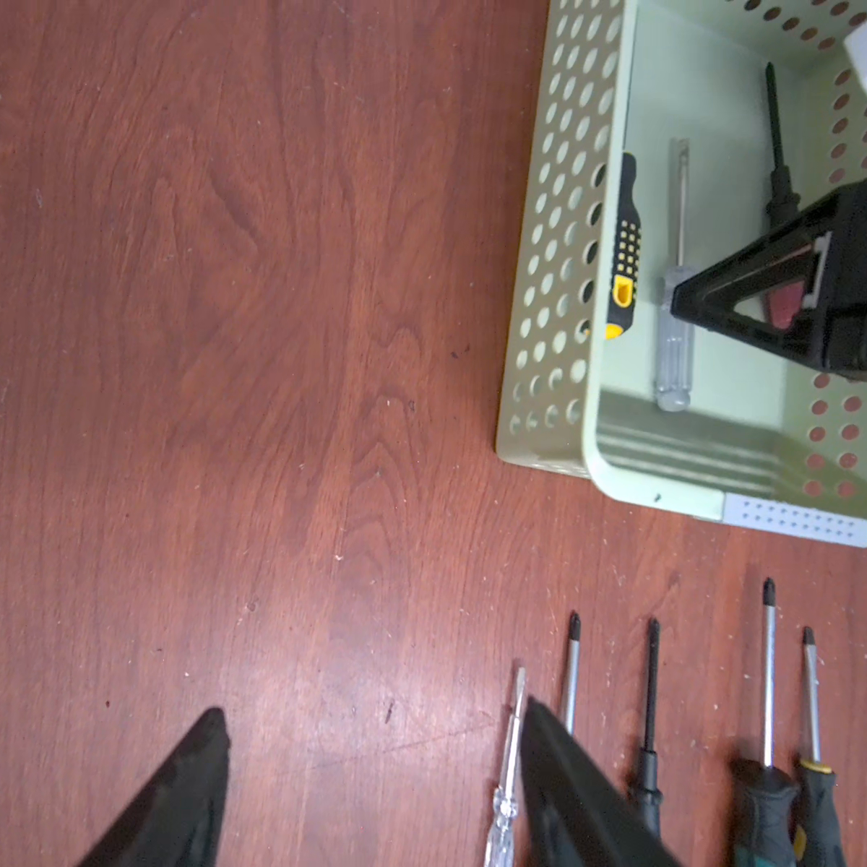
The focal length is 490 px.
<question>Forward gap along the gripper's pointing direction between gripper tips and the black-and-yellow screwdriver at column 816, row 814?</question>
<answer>Approx. 94 millimetres</answer>
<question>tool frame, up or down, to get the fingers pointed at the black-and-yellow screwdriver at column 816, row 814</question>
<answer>Down</answer>
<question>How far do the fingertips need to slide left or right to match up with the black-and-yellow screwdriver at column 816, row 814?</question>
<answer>Right 250 millimetres</answer>
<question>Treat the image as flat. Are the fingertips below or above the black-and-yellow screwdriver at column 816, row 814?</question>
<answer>Above</answer>
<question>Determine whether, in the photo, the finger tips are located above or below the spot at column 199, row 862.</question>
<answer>Above</answer>
